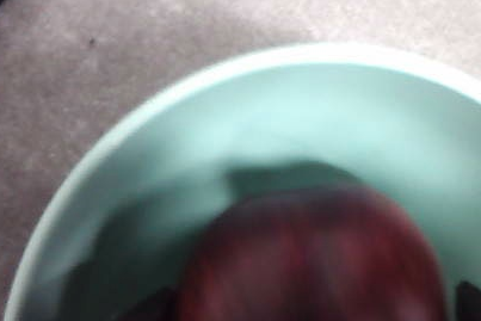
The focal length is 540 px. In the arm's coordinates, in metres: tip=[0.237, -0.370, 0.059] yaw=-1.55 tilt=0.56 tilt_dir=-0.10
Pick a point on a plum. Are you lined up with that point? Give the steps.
Plum: at (312, 315)
Spot straight below the gripper: (322, 300)
Offset right in the image ≈ -0.004 m
Offset up in the image ≈ -0.001 m
Image right, in the arm's axes = (cos(yaw), sin(yaw)) = (cos(-1.55), sin(-1.55)) = (0.021, -1.000)
Image up, in the arm's axes = (-sin(yaw), cos(yaw)) = (1.000, 0.021)
Move = offset right · image right + offset up · image up = -0.004 · (0.021, -1.000) + (-0.001) · (1.000, 0.021) = (-0.001, 0.004) m
Goal = tip + move = (0.237, -0.370) + (-0.001, 0.004) = (0.236, -0.366) m
Distance to move = √((-0.001)² + 0.004²) = 0.004 m
Lined up (within 0.02 m)? 0.004 < 0.02, so yes
